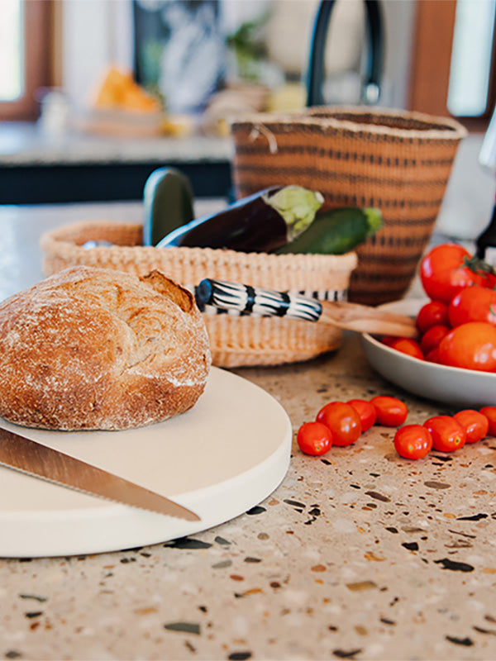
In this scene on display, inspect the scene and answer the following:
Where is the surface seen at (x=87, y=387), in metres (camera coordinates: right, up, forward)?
(-0.13, -0.05, 0.60)

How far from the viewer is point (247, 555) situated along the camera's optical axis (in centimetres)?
51

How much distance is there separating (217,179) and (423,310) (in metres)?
2.20

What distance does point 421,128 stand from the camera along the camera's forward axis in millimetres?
1317

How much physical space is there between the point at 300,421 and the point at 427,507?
0.20 metres

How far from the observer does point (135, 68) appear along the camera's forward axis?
3.81m

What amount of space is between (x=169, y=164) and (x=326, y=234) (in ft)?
6.68

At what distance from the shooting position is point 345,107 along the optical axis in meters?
1.38

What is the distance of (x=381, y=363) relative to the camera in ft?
2.76

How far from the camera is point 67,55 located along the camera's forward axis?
12.4 feet

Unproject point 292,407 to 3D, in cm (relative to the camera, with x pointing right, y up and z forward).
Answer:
(5, -8, 80)

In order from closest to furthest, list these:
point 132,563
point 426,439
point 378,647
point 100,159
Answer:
1. point 378,647
2. point 132,563
3. point 426,439
4. point 100,159

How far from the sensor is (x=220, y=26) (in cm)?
381

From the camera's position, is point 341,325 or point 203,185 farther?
point 203,185

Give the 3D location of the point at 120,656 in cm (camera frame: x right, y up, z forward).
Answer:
(-7, -18, 40)

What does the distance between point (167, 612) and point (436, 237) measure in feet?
5.05

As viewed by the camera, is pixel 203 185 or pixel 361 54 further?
pixel 361 54

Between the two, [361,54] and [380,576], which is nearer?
[380,576]

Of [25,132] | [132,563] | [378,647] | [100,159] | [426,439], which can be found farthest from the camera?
[25,132]

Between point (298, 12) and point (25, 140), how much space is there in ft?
5.42

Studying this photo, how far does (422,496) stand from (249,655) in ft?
0.80

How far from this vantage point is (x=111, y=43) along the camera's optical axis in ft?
12.4

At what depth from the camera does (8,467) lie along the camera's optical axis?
1.78ft
